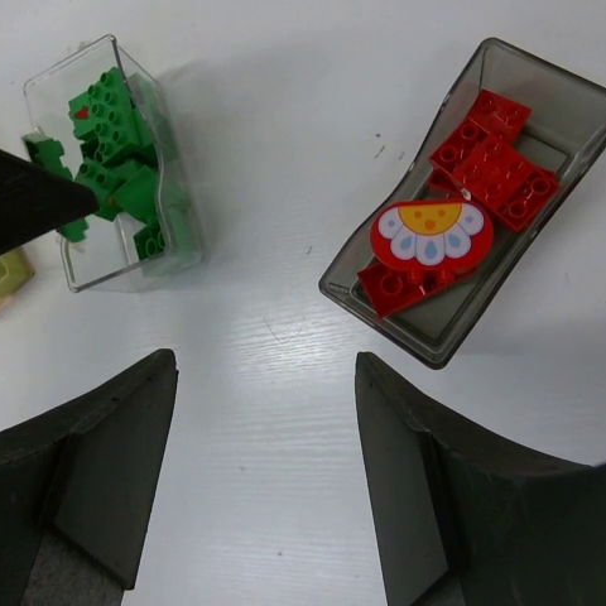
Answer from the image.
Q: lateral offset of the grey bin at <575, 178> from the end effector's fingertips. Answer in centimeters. 15.0 centimeters to the right.
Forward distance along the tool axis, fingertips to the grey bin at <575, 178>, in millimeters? 123 millimeters.
